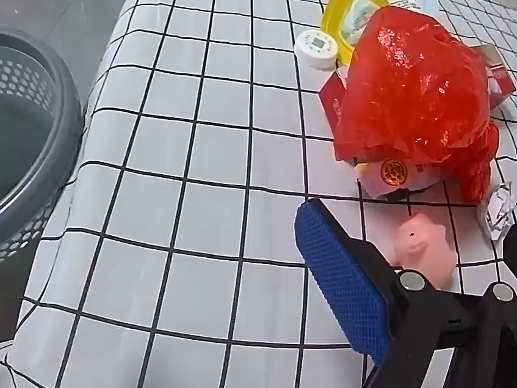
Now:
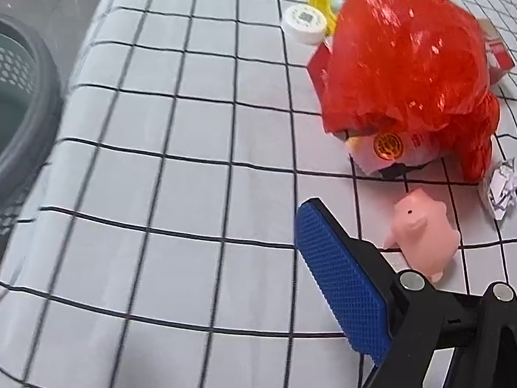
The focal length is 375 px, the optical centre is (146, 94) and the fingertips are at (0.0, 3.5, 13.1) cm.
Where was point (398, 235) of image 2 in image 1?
[400, 256]
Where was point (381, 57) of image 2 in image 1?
[392, 96]
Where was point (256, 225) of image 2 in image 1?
[270, 246]
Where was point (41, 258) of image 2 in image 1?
[70, 277]
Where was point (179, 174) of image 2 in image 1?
[199, 197]
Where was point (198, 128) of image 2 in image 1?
[217, 152]
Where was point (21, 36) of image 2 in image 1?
[39, 55]
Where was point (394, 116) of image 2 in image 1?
[400, 148]
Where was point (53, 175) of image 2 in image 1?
[79, 197]
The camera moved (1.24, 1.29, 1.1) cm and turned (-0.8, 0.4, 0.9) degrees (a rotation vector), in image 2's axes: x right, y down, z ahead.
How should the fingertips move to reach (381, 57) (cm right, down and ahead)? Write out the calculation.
In image 1: (392, 96)
Lens distortion: too large to triangulate
Estimated depth ~ 13.7 cm
Right of the camera ~ 10.1 cm
Down from the camera ~ -1.6 cm
Offset = (right, down, depth) - fingertips = (10.1, -1.6, 13.7) - (0.0, 3.5, 13.1) = (10.1, -5.1, 0.6) cm
Between the fingers? no
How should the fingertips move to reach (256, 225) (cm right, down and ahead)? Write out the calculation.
In image 1: (270, 246)
Lens distortion: too large to triangulate
Estimated depth ~ 18.2 cm
Right of the camera ~ 5.7 cm
Down from the camera ~ 6.9 cm
Offset = (right, down, depth) - fingertips = (5.7, 6.9, 18.2) - (0.0, 3.5, 13.1) = (5.7, 3.4, 5.1) cm
Between the fingers? no
